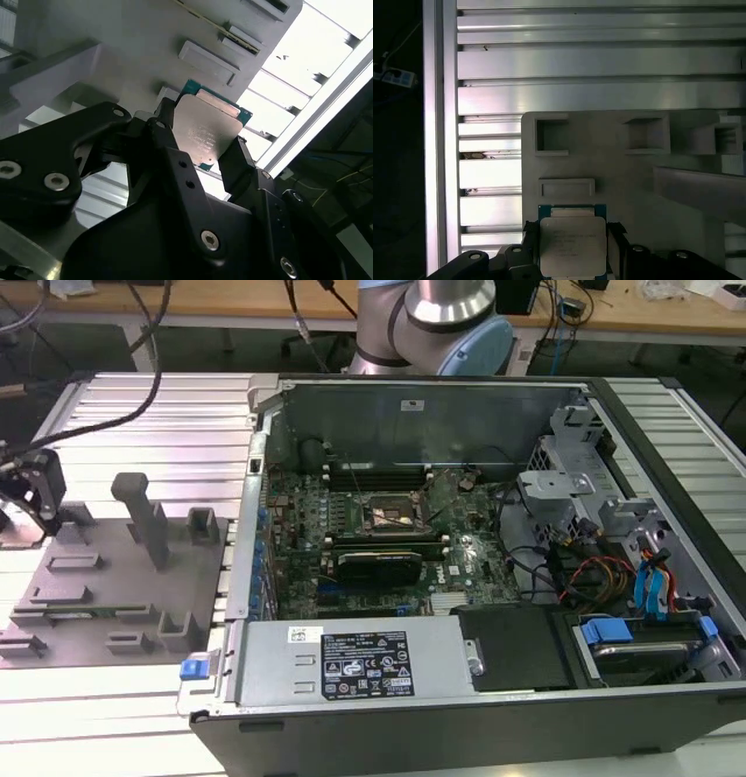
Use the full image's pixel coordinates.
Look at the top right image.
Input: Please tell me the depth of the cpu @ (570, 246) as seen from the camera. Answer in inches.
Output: Approximately 6 inches.
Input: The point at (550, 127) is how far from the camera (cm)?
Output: About 25 centimetres from the camera.
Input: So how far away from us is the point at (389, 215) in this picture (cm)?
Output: Roughly 104 centimetres.
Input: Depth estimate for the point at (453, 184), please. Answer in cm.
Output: 25 centimetres.
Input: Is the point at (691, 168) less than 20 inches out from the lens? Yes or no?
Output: yes
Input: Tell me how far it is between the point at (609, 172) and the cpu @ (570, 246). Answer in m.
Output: My estimate is 0.12 metres.
